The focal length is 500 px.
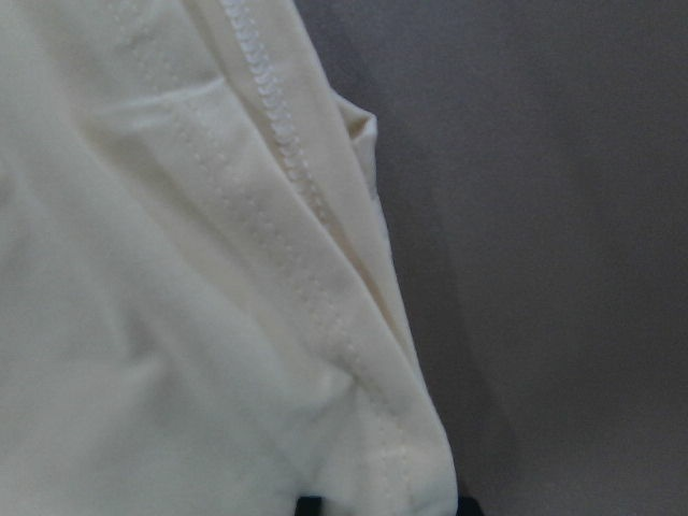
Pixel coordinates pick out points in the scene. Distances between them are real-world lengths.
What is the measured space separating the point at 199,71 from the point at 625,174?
0.126 m

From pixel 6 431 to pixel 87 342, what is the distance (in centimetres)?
3.3

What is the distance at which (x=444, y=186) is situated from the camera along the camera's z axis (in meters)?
0.145

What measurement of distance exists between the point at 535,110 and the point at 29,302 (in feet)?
0.510

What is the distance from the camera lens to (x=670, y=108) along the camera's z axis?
145 millimetres

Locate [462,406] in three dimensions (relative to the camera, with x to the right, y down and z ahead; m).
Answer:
(0.035, 0.044, 0.146)

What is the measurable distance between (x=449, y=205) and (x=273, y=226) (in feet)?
0.168

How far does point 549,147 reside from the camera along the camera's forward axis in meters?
0.145

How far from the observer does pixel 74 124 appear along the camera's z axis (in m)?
0.135

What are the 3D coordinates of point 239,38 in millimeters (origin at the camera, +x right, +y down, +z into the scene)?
(-30, -61, 139)

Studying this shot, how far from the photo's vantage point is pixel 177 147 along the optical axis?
0.437 feet

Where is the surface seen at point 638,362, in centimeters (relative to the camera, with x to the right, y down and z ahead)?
(8.7, 3.2, 14.7)

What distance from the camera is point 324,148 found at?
137 mm

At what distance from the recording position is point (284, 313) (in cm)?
13.6

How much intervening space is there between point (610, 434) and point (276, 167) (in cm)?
12.5

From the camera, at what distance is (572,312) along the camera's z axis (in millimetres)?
146

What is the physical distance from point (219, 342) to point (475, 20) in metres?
0.117

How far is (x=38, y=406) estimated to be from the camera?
140 mm
